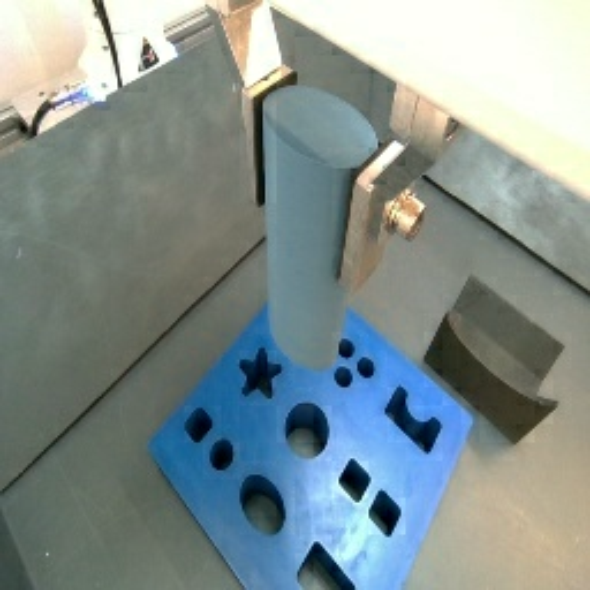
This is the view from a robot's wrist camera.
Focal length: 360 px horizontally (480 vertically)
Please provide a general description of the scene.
A gripper holds a tall, smooth peg with an oval end above a board containing holes of various shapes, including a star. A dark block with a curved recess rests on the grey surface to the right of the board. Grey panels surround the work area, and a cable is visible in the upper left.
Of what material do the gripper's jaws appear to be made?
The gripper's jaws appear to be made of metal.
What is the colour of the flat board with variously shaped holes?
Blue
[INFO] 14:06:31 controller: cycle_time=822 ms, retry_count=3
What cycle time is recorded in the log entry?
822 ms
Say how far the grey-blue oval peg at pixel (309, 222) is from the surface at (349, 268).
2 centimetres
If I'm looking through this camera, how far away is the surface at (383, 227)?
13 centimetres
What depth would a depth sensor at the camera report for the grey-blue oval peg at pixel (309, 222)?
14 centimetres
